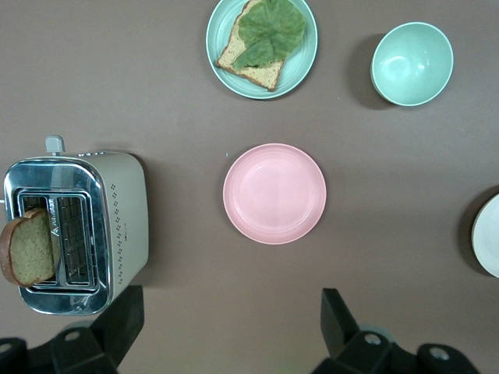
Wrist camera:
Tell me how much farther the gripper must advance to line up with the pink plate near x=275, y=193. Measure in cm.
44.4 cm.

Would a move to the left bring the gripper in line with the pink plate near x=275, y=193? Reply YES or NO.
NO.

